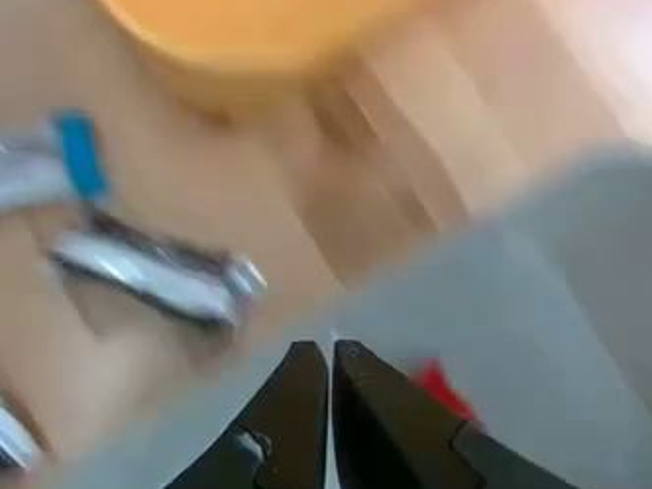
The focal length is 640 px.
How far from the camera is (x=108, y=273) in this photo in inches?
8.57

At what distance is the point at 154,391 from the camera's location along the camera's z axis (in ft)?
0.74

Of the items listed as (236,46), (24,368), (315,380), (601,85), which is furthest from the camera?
(601,85)

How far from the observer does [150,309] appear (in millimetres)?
230

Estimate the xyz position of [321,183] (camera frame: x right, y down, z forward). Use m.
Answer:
(-0.002, -0.023, 0.247)

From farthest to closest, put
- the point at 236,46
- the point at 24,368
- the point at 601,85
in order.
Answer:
1. the point at 601,85
2. the point at 236,46
3. the point at 24,368

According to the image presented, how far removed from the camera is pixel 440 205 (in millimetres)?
252

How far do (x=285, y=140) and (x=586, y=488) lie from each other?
0.17 meters

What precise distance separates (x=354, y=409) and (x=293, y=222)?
156mm

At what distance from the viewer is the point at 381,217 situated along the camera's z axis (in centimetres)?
24.8

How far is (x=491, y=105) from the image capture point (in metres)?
0.26

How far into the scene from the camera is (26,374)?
0.22m

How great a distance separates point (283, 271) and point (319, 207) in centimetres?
2.8

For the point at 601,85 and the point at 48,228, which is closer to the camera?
the point at 48,228

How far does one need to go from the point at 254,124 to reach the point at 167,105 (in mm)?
34

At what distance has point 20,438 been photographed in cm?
20.9

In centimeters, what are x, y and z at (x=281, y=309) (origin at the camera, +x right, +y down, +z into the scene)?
(-1.7, 2.4, 23.6)

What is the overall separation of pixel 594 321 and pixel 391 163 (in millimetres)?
94

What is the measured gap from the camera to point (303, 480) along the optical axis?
63mm

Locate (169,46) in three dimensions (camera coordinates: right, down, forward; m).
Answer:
(-0.041, -0.052, 0.167)

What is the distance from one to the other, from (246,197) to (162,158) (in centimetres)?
3.5

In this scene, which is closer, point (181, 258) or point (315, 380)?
point (315, 380)

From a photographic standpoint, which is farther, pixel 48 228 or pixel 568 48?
pixel 568 48
